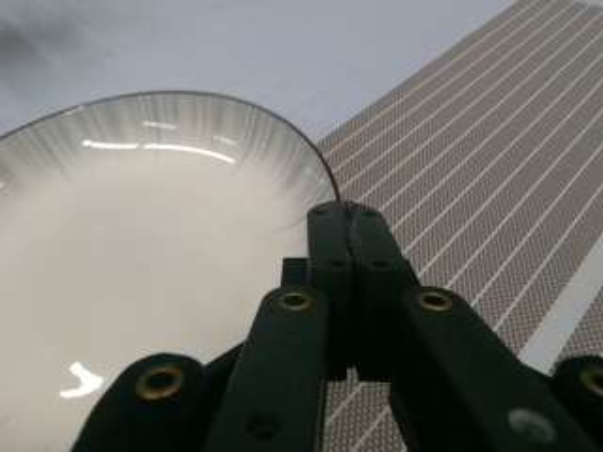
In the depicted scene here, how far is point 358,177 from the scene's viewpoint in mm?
228

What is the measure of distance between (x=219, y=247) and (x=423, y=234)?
0.321 ft

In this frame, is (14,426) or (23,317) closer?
(14,426)

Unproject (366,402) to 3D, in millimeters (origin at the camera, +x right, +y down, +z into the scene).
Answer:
(24, 65, 151)

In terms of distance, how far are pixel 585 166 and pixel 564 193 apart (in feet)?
0.09

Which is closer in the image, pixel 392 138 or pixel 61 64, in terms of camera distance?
pixel 392 138

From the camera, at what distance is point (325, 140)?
0.25 m

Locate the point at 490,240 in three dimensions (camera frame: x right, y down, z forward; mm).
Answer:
(90, 7, 192)

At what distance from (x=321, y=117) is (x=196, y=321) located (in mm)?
156

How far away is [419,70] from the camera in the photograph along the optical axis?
293 mm

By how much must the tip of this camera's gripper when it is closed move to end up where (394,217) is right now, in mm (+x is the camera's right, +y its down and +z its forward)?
(37, -13, 94)

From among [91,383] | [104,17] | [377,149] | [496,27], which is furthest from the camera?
[104,17]

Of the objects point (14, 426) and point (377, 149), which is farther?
point (377, 149)

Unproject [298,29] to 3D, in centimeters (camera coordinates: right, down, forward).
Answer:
(-0.2, -16.9, 35.0)

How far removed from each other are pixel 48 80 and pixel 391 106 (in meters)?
0.27

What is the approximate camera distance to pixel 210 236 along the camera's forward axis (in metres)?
0.20

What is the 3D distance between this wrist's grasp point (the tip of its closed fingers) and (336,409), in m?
0.07

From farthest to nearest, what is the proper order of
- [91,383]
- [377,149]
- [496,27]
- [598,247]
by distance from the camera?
[496,27] > [377,149] > [598,247] > [91,383]

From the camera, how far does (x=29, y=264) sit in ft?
0.64

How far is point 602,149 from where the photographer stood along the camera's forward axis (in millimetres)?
225

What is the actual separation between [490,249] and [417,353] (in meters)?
0.14

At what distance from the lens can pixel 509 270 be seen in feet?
0.59

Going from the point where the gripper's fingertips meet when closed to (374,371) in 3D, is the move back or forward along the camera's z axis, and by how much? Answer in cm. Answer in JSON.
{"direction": "back", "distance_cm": 3.1}

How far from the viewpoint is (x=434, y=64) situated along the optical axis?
0.970 feet

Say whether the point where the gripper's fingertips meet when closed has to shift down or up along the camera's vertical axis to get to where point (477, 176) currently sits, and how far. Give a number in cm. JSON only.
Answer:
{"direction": "up", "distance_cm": 3.6}

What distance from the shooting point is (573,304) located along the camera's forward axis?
0.17 metres

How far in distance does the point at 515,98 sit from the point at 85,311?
0.27 meters
